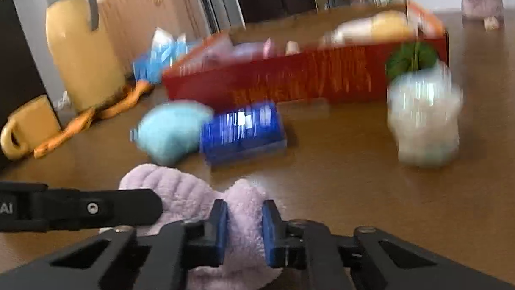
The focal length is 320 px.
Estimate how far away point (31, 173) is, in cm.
40.4
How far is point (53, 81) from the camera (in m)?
3.41
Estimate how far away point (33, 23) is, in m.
3.06
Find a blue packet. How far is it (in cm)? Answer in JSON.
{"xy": [243, 132], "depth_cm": 27.2}
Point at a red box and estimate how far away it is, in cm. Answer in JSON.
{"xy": [307, 77], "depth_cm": 31.0}
